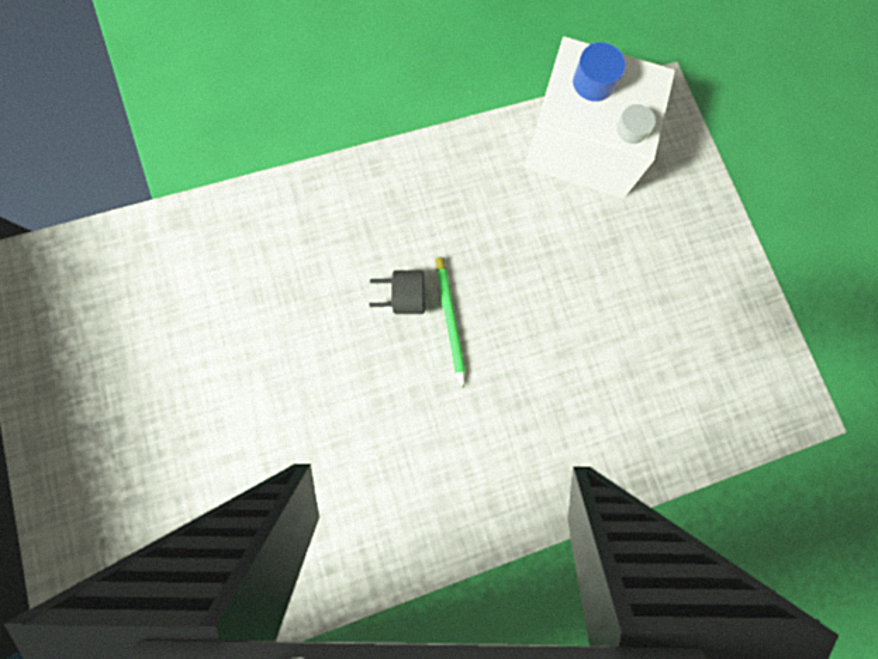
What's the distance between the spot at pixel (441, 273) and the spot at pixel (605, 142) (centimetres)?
16 cm
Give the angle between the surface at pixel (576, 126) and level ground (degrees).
1°
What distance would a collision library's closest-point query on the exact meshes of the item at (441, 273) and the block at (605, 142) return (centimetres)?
11 cm
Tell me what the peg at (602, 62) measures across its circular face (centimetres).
3 cm
